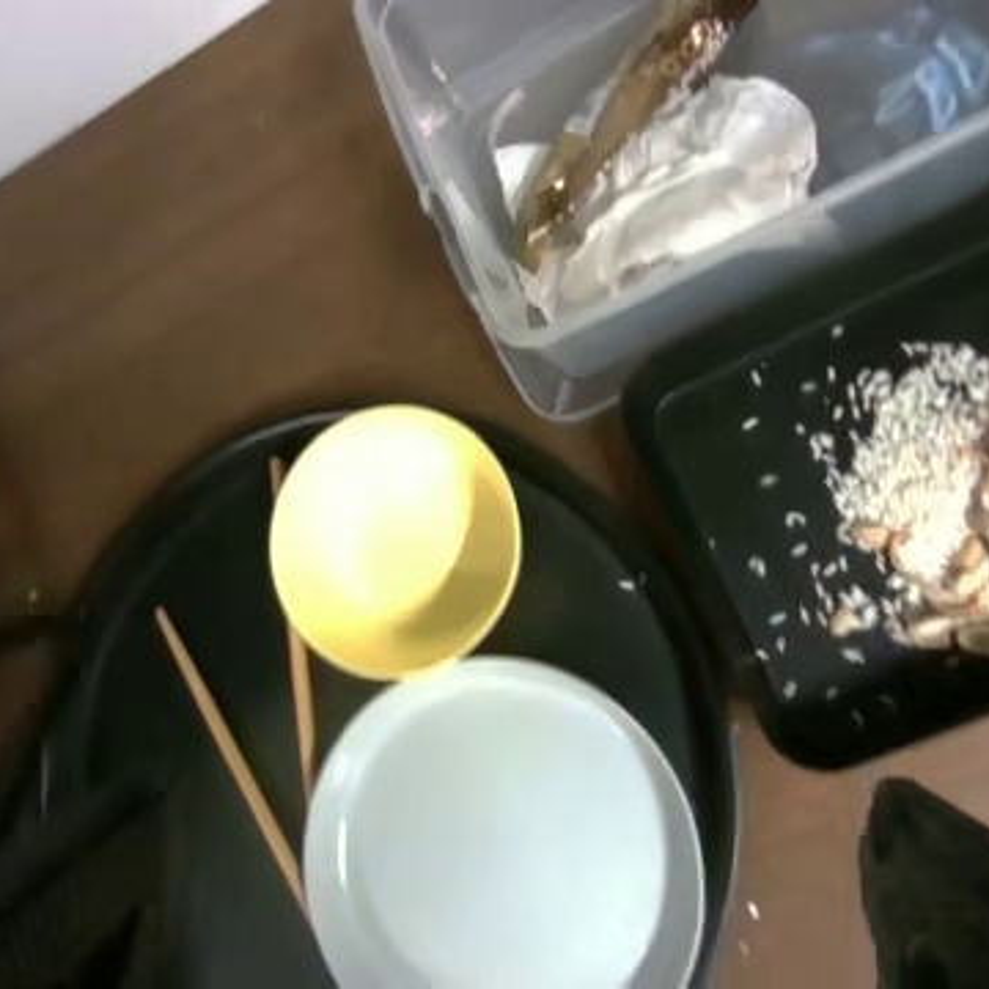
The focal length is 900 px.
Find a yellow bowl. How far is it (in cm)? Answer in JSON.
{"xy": [394, 531], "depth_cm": 43.9}
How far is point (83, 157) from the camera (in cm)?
54.0
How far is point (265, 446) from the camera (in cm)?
45.9
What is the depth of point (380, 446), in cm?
41.6
